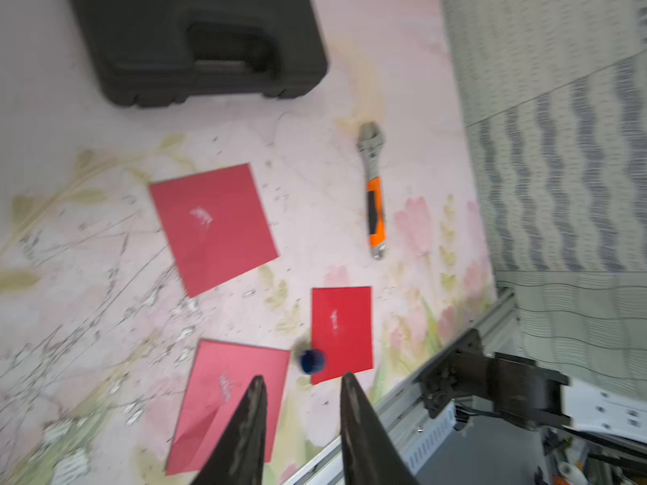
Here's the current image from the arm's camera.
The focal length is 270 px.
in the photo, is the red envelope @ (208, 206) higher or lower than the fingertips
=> higher
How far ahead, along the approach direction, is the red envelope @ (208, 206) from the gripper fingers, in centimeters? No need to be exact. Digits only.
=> 21
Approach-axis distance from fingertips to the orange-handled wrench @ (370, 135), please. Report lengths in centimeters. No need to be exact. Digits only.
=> 38
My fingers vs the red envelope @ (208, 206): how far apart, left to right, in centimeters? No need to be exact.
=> 10 to the left
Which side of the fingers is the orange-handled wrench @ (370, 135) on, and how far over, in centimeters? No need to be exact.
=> 10 to the right
